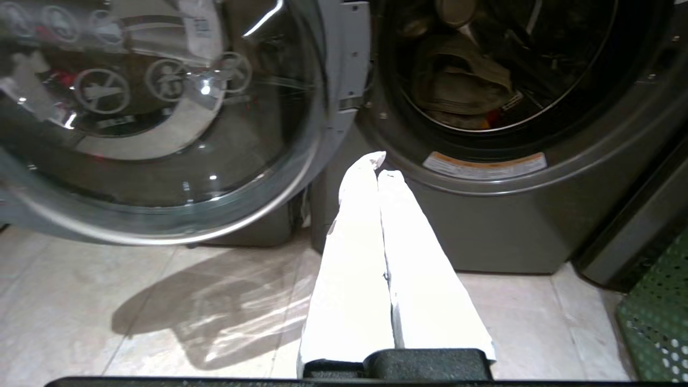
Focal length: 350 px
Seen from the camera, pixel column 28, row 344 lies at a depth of 74 centimeters.
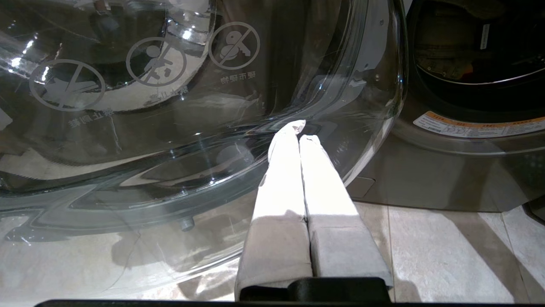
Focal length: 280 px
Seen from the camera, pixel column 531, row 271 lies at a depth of 71 centimeters.
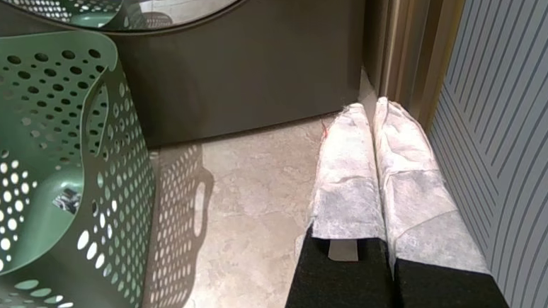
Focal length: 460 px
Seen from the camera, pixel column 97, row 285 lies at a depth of 60 centimeters.
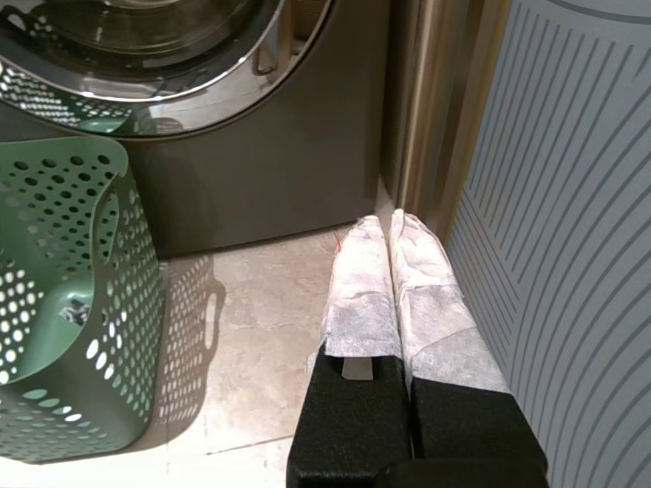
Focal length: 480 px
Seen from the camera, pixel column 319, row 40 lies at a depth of 64 centimeters.
